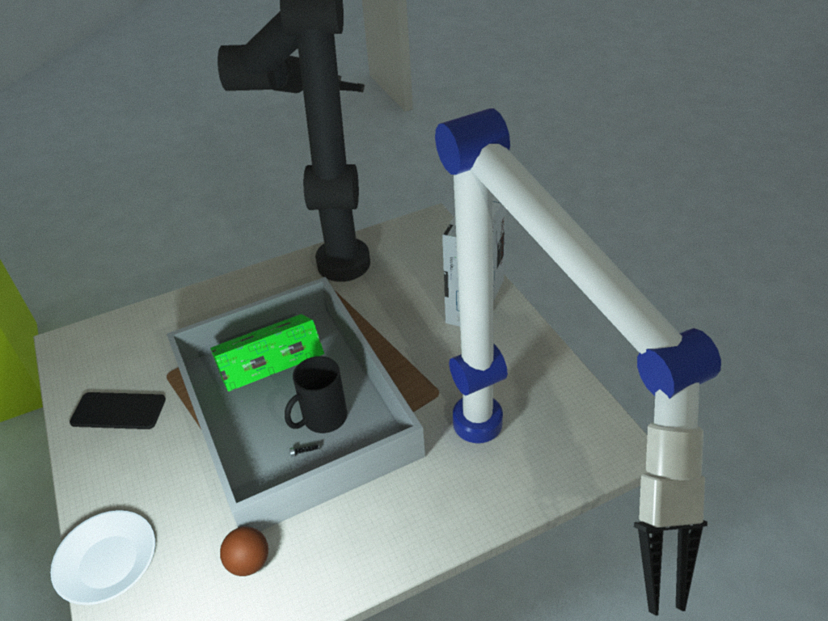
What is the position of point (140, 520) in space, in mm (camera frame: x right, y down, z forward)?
(-404, 310, 1096)

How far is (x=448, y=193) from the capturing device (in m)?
2.841

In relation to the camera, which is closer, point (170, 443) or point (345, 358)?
point (170, 443)

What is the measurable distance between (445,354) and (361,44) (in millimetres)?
2932

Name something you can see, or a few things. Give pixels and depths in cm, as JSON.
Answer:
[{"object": "bolt", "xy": [302, 449], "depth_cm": 117.8}, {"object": "ball", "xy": [243, 551], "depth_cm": 100.5}]

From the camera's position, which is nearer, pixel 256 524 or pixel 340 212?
pixel 256 524

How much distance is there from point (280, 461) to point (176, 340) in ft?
1.004

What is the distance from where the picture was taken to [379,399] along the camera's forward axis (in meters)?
1.258

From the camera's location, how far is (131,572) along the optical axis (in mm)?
1052

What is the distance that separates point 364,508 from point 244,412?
0.925 ft

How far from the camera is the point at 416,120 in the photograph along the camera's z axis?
10.684 feet

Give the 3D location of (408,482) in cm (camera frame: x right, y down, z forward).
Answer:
(-0.8, 26.4, 114.2)

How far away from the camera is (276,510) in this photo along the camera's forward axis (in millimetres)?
1080

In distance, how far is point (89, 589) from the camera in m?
1.036

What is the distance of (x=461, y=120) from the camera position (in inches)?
33.29

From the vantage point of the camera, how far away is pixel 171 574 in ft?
3.456

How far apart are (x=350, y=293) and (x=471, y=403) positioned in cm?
42.2
